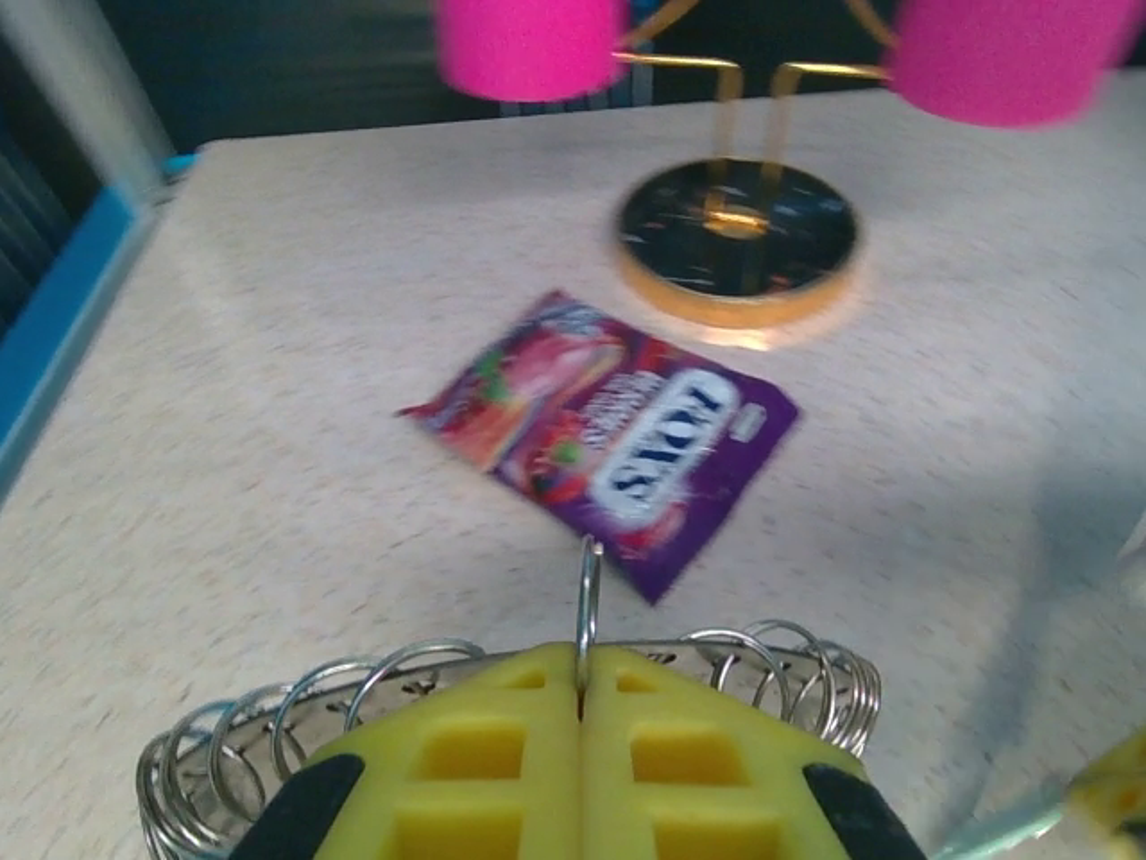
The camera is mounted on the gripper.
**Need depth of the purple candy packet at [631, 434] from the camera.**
13.2 inches.

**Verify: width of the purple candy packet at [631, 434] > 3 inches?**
Yes.

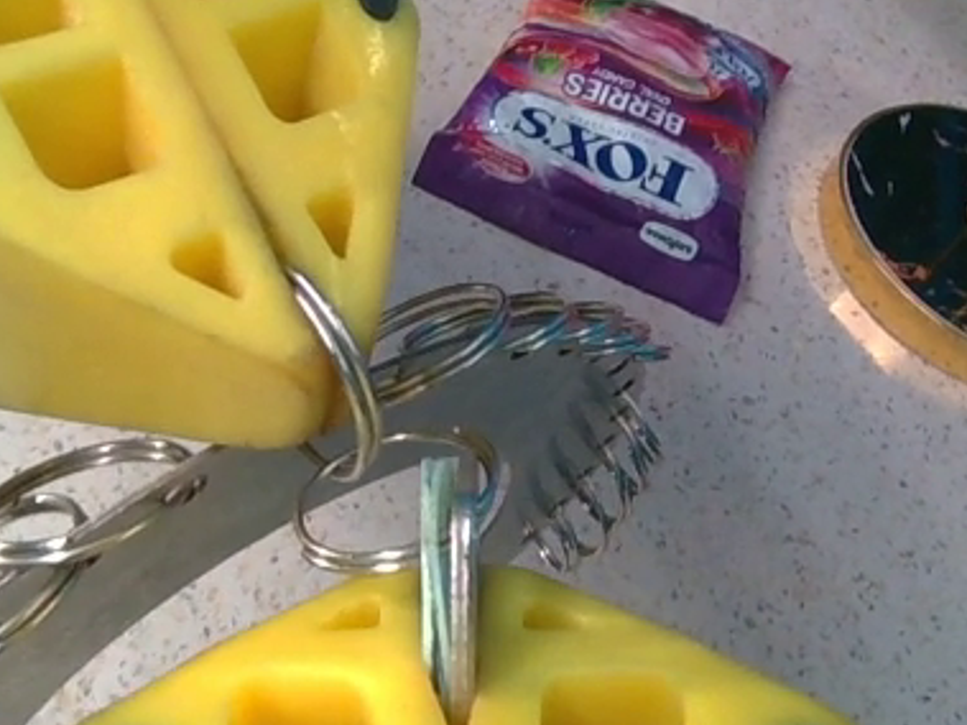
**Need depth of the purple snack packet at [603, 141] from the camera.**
16.3 inches.

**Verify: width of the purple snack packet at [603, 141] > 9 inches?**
No.

